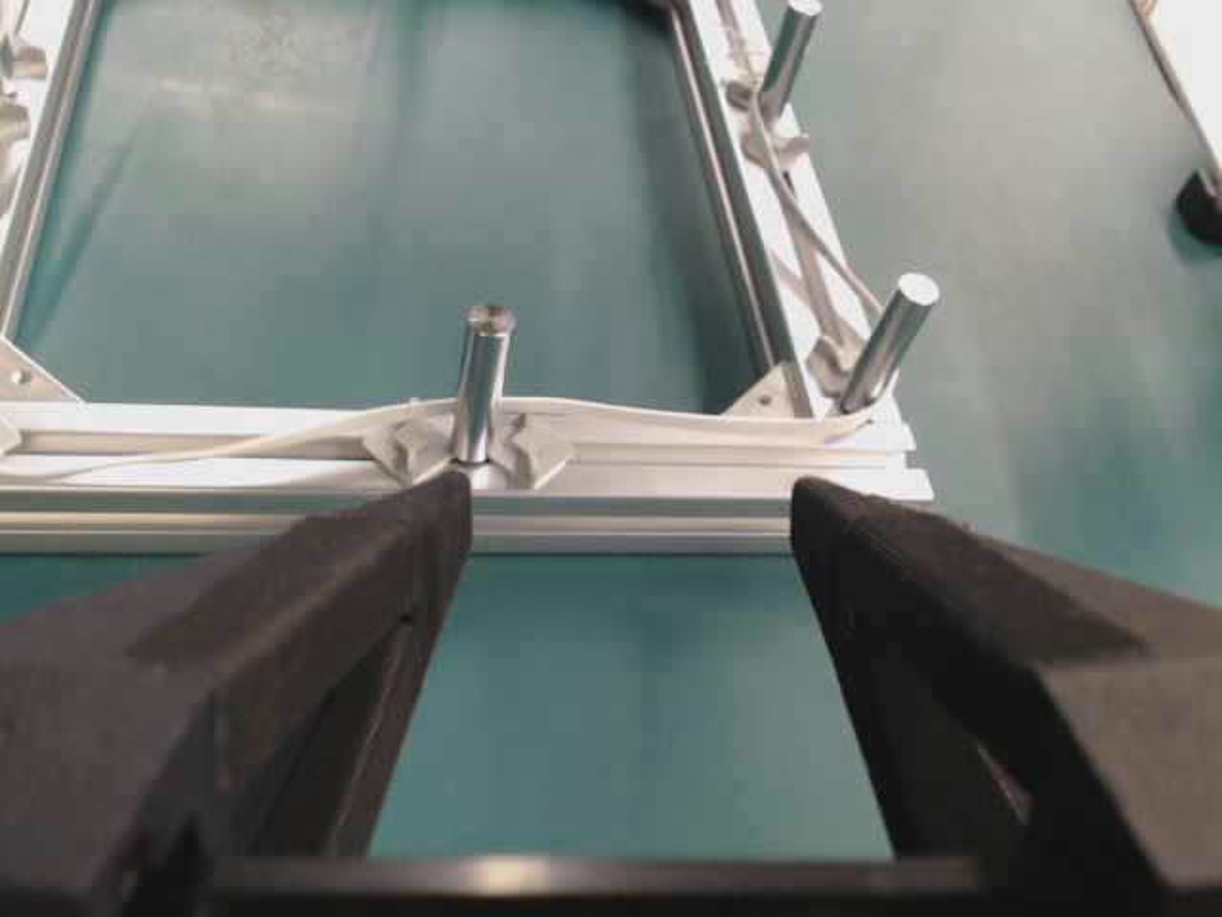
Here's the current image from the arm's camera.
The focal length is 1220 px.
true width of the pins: 1.2cm.
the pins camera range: 32.1cm.
